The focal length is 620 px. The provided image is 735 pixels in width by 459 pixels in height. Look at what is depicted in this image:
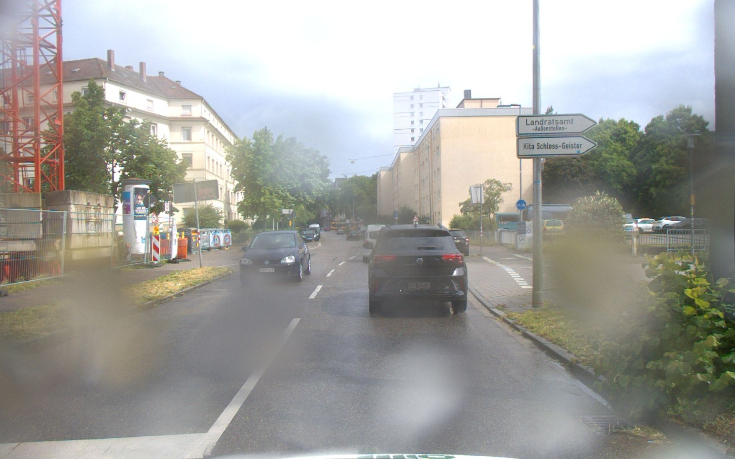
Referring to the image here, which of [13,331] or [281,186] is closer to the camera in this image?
[13,331]

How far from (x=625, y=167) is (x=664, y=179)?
228 feet

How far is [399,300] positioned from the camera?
10.3 m

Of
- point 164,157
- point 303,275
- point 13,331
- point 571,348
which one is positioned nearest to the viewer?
point 571,348

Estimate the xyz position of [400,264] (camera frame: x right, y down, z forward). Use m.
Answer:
(0.45, 0.62, 10.41)

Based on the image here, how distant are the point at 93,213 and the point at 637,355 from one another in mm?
23432

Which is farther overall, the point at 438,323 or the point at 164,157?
the point at 164,157

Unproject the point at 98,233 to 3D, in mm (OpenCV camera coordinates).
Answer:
(-11054, 315, 24899)

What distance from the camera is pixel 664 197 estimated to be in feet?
252

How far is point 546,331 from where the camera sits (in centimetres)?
858

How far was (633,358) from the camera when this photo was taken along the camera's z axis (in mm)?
5451

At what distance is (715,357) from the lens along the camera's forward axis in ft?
15.6

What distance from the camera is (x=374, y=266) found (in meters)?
10.5

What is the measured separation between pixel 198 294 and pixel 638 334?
12158mm

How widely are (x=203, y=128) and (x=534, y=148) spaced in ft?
216

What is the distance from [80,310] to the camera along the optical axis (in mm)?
11268

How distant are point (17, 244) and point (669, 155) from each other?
2899 inches

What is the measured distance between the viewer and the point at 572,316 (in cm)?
976

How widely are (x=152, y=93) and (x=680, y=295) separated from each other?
70565 millimetres

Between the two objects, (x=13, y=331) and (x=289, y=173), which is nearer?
(x=13, y=331)

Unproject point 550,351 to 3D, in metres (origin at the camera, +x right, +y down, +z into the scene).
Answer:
(2.22, 1.50, 7.73)

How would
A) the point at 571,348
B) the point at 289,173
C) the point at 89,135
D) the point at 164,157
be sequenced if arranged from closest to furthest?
the point at 571,348 < the point at 89,135 < the point at 164,157 < the point at 289,173

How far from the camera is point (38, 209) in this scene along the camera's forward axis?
72.0 feet
